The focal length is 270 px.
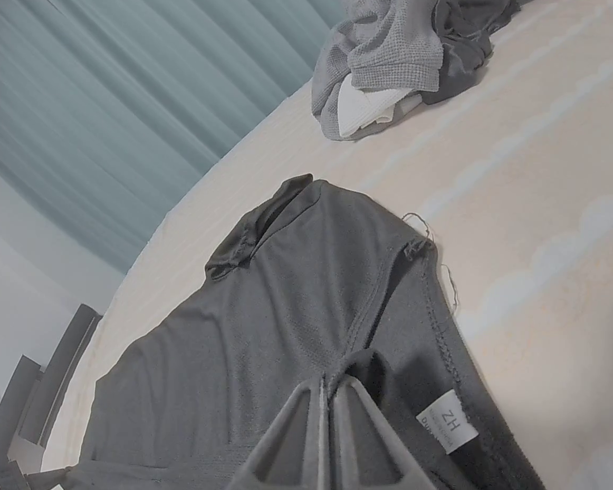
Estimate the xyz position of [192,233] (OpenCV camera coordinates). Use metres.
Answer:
(-0.257, -0.025, 0.593)

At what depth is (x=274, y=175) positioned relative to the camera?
0.424 m

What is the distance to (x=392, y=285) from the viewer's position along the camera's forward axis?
140 millimetres

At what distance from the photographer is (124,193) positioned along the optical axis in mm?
1797

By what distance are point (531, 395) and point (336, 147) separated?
309 millimetres

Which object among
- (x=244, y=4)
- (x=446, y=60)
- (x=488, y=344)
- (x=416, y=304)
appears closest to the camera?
(x=488, y=344)

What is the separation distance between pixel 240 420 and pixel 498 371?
0.148 metres

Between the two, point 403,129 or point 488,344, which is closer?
point 488,344

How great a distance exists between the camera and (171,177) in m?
1.715

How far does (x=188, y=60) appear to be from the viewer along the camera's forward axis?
125.0 centimetres

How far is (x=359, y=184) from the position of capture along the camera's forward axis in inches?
9.24

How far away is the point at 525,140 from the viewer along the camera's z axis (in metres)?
0.132

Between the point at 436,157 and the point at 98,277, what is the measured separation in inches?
110.64

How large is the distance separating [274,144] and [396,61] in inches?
16.21

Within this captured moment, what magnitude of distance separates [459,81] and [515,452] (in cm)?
27.1

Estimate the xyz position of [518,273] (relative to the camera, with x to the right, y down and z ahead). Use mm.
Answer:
(92, 13, 99)

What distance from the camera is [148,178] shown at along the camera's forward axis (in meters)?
1.721

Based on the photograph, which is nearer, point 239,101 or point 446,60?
point 446,60

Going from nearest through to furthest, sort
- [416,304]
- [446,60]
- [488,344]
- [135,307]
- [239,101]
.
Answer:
[488,344], [416,304], [446,60], [135,307], [239,101]

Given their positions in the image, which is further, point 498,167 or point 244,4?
point 244,4

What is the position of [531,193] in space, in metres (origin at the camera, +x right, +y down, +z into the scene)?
(0.115, -0.026, 0.113)

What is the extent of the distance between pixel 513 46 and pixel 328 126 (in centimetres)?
23.5

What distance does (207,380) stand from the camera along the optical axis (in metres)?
0.206
